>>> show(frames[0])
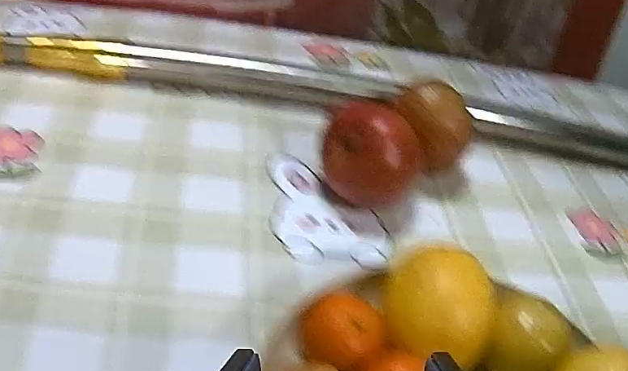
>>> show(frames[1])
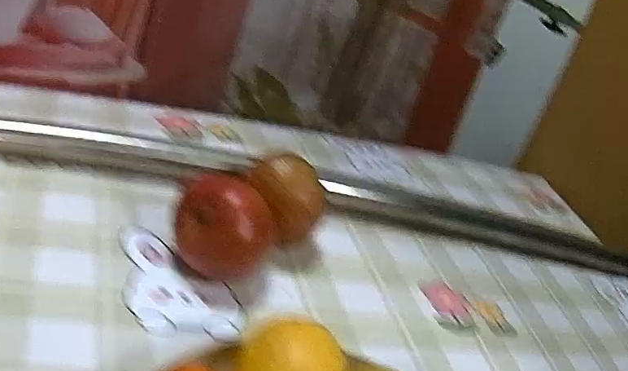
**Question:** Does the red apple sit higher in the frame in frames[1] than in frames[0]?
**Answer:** no

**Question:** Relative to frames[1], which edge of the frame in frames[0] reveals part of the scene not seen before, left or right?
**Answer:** left

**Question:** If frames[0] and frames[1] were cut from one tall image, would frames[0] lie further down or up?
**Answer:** down

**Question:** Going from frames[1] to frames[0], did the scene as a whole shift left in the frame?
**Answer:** no

